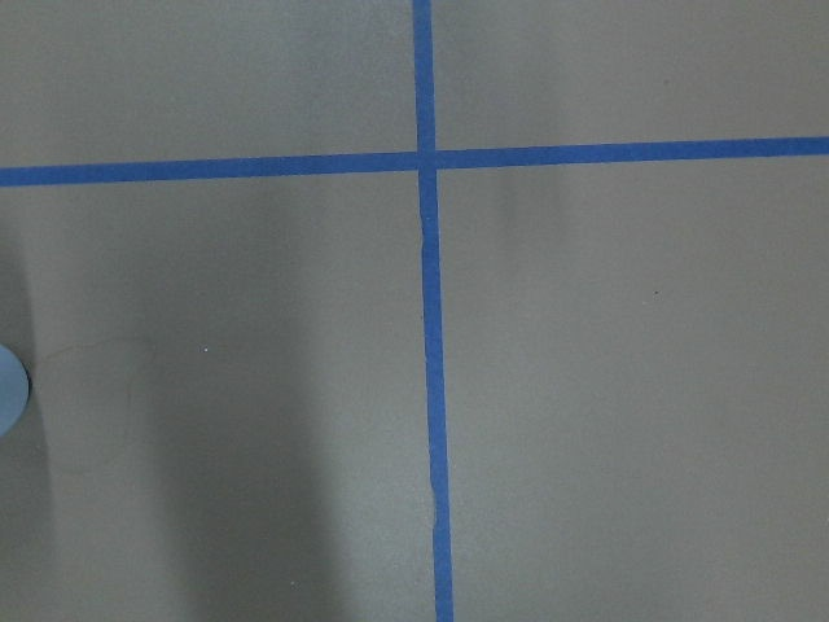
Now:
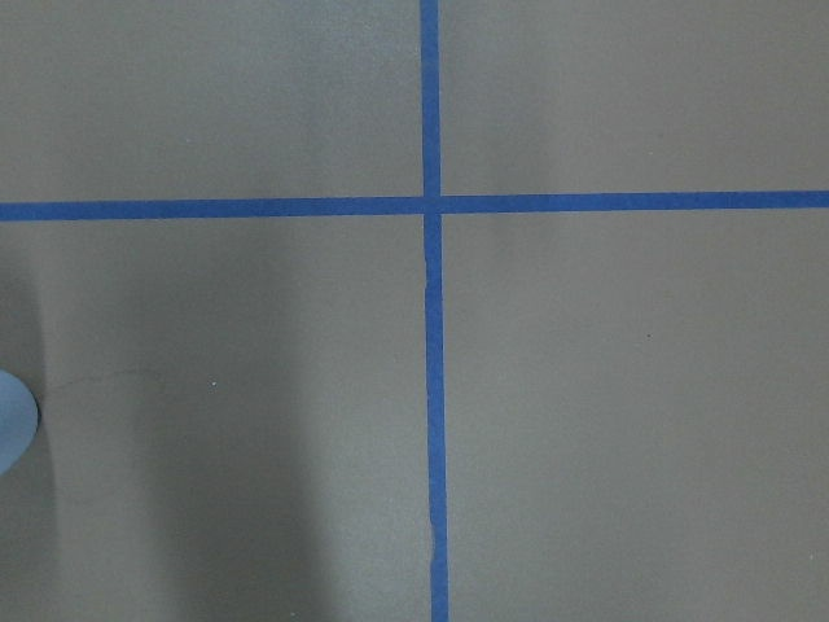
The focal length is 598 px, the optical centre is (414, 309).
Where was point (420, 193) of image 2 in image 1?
[414, 148]
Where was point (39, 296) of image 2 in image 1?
[26, 263]
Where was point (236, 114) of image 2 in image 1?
[221, 70]
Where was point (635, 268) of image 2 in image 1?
[641, 223]
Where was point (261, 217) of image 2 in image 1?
[250, 176]
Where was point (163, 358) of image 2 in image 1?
[154, 324]
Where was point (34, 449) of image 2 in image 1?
[26, 419]
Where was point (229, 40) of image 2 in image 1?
out of view
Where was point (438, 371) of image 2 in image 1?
[437, 333]
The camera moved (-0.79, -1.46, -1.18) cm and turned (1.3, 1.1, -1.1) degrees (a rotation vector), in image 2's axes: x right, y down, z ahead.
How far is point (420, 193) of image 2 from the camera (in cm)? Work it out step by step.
Same point in image 1: (414, 148)
Lens distortion: small
Without the rotation = (414, 148) rotated by (-1.3, -1.1, 1.1) degrees = (405, 162)
Shift in y = 162 − 193 = -31 px
Pixels from centre = 162 − 309 = -147 px
Depth = (focal length × move down − pixels from centre × move ahead) ÷ shift = (598 × (-1.46) − (-147) × (-1.18)) ÷ (-31) = (-873.08 − 173.46) ÷ (-31) = -1046.54 ÷ (-31) = 33.8 cm
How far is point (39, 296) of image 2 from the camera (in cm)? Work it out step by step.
Same point in image 1: (26, 263)
Lens distortion: small
Without the rotation = (26, 263) rotated by (-1.3, -1.1, 1.1) degrees = (11, 268)
Shift in x = 11 − 39 = -28 px
Pixels from centre = 11 − 414 = -403 px
Depth = (focal length × move right − pixels from centre × move ahead) ÷ shift = (598 × (-0.79) − (-403) × (-1.18)) ÷ (-28) = (-472.42 − 475.54) ÷ (-28) = -947.96 ÷ (-28) = 33.9 cm
